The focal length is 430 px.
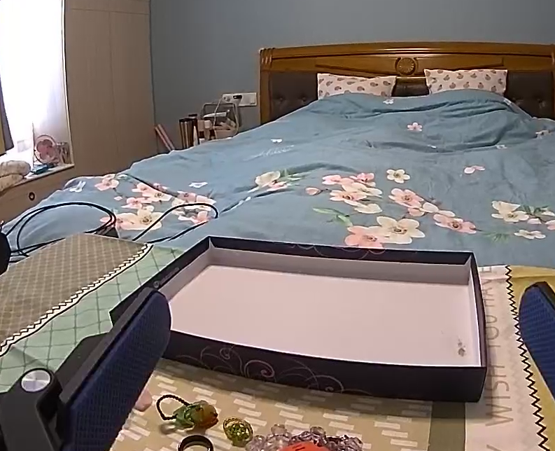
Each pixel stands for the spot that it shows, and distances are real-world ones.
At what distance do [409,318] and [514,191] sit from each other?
0.78 metres

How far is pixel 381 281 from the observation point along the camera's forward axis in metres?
0.44

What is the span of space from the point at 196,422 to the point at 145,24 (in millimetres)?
3170

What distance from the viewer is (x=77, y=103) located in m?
2.42

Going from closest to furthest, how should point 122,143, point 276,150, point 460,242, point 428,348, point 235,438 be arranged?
point 235,438 < point 428,348 < point 460,242 < point 276,150 < point 122,143

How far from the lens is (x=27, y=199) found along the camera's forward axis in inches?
85.37

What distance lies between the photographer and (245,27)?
2.59m

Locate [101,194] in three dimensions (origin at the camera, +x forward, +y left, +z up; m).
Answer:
(1.149, 0.503, 0.075)

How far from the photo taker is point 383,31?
2248 mm

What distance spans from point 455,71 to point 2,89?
2660mm

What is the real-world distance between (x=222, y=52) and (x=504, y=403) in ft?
9.28

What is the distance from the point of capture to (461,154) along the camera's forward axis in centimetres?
133.3

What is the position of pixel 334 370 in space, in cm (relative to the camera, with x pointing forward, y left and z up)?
(28.2, -3.6, -9.9)

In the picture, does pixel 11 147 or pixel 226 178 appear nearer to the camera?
pixel 226 178

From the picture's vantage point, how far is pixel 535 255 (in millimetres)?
594

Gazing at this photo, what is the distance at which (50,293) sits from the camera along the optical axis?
0.44m

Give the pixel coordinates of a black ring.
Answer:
(194, 450)

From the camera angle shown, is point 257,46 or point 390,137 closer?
point 390,137

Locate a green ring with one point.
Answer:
[238,428]

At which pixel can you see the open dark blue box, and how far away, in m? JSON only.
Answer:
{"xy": [325, 365], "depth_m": 0.282}
